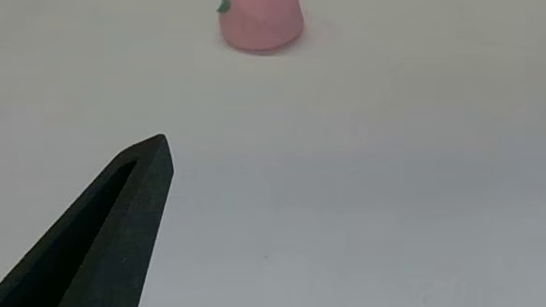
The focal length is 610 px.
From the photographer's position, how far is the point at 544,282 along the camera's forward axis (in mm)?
294

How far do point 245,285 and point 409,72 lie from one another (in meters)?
0.206

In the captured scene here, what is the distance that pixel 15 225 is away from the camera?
0.354m

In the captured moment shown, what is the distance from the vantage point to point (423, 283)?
0.987 ft

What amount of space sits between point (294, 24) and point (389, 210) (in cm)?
18.5

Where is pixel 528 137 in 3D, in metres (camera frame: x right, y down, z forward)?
(0.163, -0.010, 0.372)

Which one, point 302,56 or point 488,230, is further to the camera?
point 302,56

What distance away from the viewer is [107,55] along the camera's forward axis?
0.474 metres

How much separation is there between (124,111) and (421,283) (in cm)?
23.1

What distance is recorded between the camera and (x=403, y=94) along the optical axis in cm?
41.3

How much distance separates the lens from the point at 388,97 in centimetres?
41.2

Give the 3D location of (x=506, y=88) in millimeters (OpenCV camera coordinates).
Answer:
(163, -46, 410)

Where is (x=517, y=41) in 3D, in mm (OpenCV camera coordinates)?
(187, -85, 449)

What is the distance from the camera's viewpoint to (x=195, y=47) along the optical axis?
47.4 cm

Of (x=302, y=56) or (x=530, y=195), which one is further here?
(x=302, y=56)

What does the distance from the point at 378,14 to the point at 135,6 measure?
0.202 m

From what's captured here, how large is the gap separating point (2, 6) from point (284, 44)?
9.75 inches

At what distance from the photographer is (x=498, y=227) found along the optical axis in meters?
0.322

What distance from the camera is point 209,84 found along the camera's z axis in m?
0.438

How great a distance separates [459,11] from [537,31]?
6.4 centimetres

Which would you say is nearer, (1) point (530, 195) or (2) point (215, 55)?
(1) point (530, 195)
